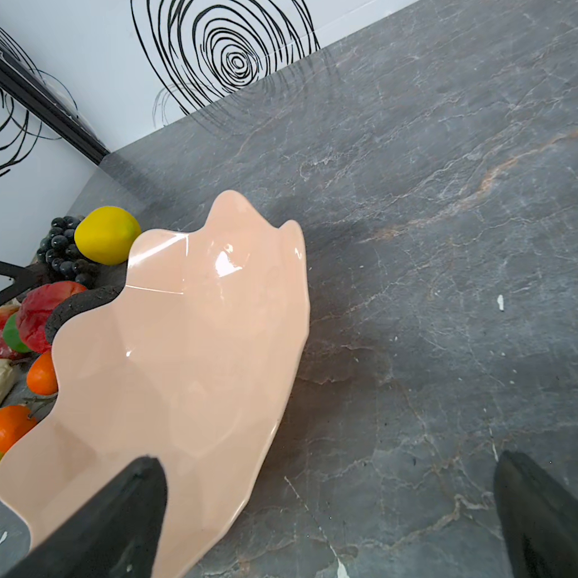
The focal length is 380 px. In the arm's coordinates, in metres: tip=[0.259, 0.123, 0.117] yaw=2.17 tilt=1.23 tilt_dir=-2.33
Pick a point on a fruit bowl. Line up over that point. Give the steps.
Fruit bowl: at (175, 366)
Going straight down, the gripper lands at: (447, 526)
Error right in the picture ≈ -0.182 m
Error up in the picture ≈ 0.105 m
Picture right, in the arm's axes = (cos(yaw), sin(yaw)) = (cos(2.17), sin(2.17)) = (-0.564, 0.826)
Picture up, in the arm's axes = (-sin(yaw), cos(yaw)) = (-0.826, -0.564)
Move = error right · picture right + error up · picture up = -0.182 · (-0.564, 0.826) + 0.105 · (-0.826, -0.564) = (0.016, -0.210) m
New position = tip + move = (0.259, 0.123) + (0.016, -0.210) = (0.275, -0.087) m
Length of the move = √(0.016² + (-0.210)²) = 0.211 m
Lined up before the move (within 0.02 m)? 0.211 ≥ 0.02, so no
